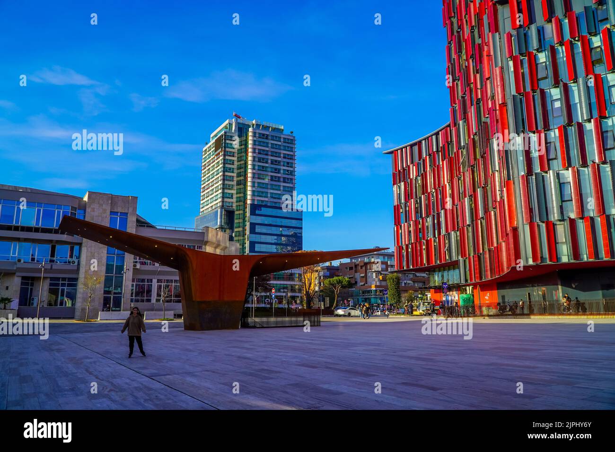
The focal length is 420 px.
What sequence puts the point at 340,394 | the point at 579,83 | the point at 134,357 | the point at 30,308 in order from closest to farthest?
the point at 340,394 → the point at 134,357 → the point at 579,83 → the point at 30,308

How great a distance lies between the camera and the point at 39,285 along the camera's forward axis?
50.0 m

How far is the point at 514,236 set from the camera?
1537 inches

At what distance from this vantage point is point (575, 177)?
37.2 meters

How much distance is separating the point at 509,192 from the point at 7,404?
137 ft

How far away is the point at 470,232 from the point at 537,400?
49079mm

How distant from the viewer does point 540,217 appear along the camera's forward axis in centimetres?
3841

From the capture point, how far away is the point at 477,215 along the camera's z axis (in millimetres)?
49125

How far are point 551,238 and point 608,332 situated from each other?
22936mm

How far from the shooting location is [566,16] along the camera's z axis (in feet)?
129

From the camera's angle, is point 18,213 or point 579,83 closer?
point 579,83

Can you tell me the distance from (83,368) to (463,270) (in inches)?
1948

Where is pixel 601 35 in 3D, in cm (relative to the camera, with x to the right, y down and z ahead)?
(2616, -1697, 3731)

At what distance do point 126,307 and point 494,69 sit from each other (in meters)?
50.6

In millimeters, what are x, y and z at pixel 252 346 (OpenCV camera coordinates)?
(-1854, 4100, 14203)

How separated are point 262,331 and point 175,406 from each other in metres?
18.8

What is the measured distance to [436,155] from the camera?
206ft

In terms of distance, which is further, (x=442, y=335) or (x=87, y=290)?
(x=87, y=290)

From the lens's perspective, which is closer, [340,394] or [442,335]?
[340,394]

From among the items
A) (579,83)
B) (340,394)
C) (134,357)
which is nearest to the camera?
(340,394)

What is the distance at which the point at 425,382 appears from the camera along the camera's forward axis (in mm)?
7031

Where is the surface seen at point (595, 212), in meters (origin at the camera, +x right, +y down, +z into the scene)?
(25.03, -1.17, 36.34)

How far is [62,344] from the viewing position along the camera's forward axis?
1639 cm
